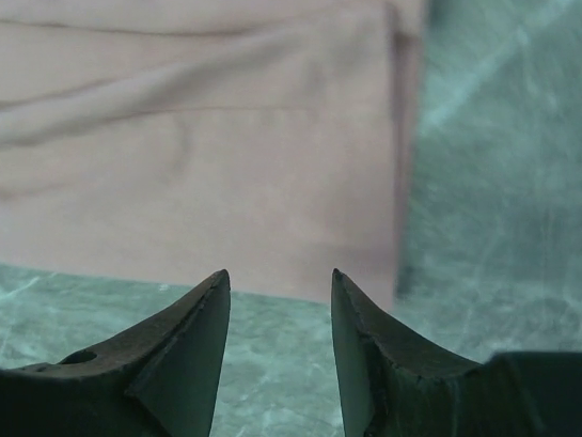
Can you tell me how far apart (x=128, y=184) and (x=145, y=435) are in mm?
163

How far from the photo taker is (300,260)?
0.658 feet

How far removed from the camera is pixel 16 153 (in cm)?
22.0

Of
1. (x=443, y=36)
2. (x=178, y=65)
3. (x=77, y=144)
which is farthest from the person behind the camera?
(x=77, y=144)

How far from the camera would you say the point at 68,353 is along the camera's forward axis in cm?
26.0

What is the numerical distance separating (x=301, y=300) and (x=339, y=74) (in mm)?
107

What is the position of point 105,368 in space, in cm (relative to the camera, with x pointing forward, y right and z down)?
(6.7, -3.0, 2.4)

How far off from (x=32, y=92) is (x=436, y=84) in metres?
0.189

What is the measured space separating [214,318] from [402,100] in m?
0.112

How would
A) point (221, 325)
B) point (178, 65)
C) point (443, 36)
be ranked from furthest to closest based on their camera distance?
point (178, 65) > point (443, 36) > point (221, 325)

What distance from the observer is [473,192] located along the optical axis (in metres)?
0.174

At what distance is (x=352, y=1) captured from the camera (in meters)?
0.161

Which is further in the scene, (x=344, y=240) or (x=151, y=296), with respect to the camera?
(x=151, y=296)

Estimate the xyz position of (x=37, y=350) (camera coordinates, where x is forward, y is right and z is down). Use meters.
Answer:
(0.266, -0.163, 0.085)

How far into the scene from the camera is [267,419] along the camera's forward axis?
0.779ft

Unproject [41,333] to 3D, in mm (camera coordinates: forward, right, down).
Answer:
(260, -157, 72)

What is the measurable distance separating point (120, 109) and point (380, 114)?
4.74 inches

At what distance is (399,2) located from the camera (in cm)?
15.6

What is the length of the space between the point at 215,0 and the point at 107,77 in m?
0.063

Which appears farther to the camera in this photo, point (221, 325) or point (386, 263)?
point (386, 263)

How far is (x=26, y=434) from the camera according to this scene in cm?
4.4

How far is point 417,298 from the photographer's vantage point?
194 millimetres

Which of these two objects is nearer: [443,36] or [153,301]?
[443,36]
